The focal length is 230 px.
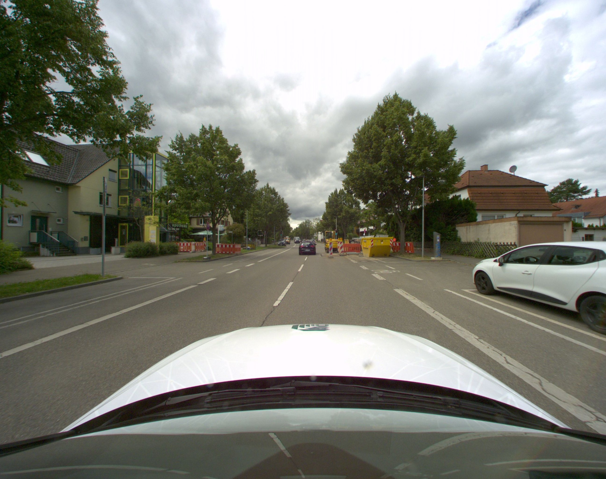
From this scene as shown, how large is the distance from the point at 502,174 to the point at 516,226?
1786 cm

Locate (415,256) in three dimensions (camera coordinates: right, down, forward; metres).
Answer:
(8.21, 1.41, 17.27)

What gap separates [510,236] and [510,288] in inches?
471

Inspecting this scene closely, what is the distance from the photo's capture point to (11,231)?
16.8 metres

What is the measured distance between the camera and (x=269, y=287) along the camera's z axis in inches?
293

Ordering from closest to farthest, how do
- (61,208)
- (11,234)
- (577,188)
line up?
(11,234), (61,208), (577,188)

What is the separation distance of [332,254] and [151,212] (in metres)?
16.2

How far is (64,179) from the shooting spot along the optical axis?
65.3ft

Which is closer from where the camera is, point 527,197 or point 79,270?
point 79,270

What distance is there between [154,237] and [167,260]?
3.89 meters

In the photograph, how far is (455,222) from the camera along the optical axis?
19.8 m

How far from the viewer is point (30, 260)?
11.0 m

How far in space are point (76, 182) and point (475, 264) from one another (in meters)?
28.9

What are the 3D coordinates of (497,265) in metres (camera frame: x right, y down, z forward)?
(4.80, 0.67, 5.71)

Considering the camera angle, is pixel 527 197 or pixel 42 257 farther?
pixel 527 197

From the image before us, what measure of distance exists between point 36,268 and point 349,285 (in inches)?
582

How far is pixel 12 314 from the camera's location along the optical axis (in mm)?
5050

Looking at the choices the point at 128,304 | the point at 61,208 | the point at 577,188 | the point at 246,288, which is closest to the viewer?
the point at 128,304

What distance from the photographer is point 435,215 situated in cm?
1973

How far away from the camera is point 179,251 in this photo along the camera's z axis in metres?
22.0

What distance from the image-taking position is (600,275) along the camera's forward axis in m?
3.62

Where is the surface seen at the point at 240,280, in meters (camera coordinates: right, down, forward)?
(-2.63, 1.62, 8.88)

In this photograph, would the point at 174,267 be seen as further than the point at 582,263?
Yes
